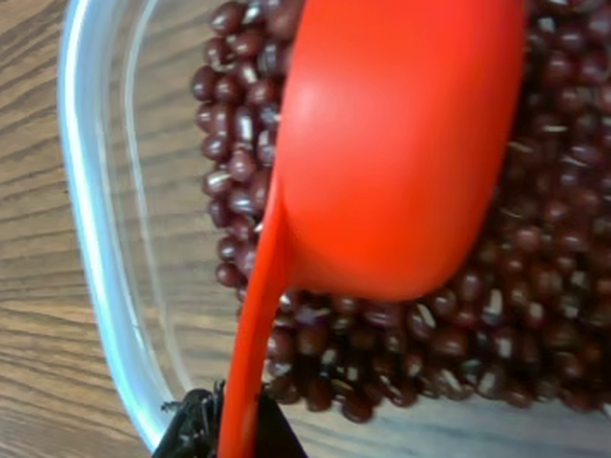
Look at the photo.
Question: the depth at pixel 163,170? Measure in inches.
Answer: Its depth is about 7.1 inches.

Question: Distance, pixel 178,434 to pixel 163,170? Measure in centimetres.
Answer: Around 12.1 centimetres, point to point.

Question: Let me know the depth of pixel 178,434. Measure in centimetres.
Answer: Somewhere near 7.3 centimetres.

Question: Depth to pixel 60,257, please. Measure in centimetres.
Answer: Close to 21.0 centimetres.

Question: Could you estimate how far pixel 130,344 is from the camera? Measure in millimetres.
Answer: Close to 101 millimetres.

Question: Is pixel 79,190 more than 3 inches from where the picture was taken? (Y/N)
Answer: Y

